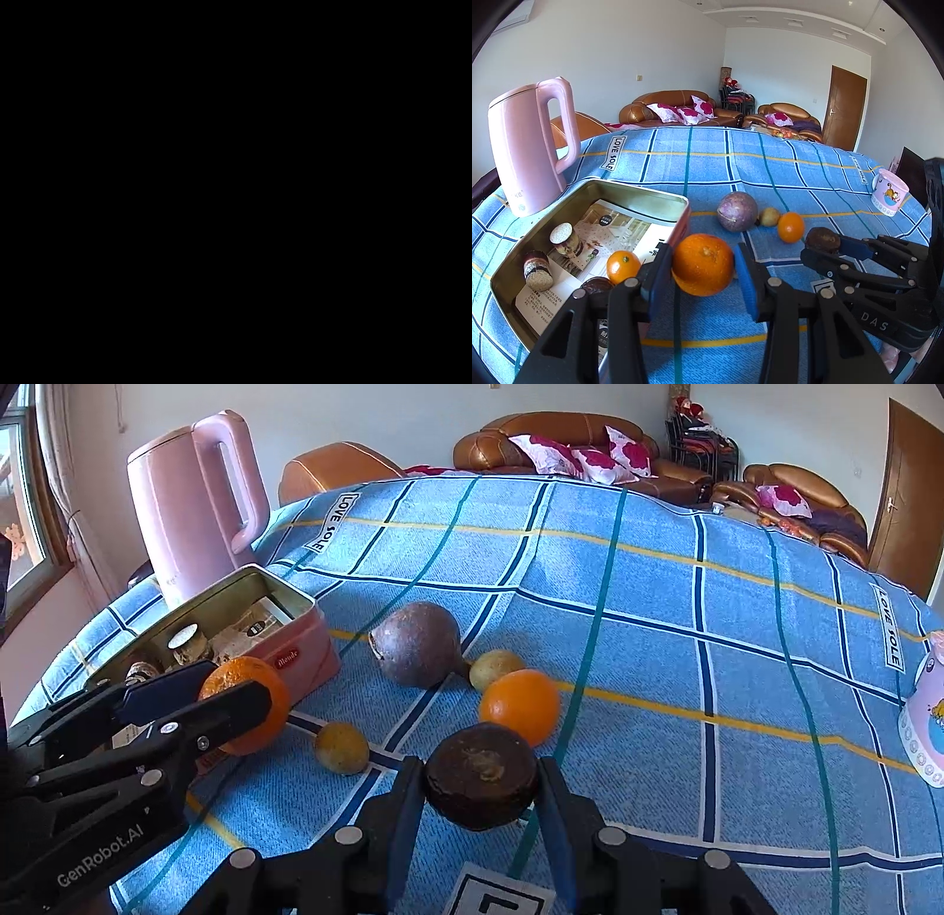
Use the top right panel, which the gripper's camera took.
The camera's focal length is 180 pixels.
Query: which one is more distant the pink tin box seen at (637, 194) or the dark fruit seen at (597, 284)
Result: pink tin box
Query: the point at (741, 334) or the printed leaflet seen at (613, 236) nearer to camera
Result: point at (741, 334)
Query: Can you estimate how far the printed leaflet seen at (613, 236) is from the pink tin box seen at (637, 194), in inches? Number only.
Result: 2.2
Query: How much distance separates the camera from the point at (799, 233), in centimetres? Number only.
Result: 18.9
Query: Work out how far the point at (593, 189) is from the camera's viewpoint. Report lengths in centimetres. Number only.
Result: 21.6
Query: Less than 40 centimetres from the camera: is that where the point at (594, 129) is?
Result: no
